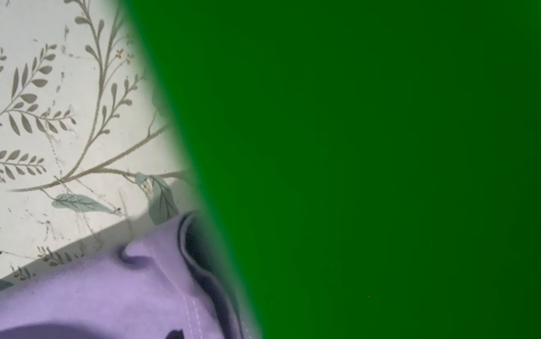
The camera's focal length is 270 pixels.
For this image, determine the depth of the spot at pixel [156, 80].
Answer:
0.115 metres
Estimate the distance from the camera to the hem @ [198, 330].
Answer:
0.111 metres
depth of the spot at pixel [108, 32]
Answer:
0.117 metres
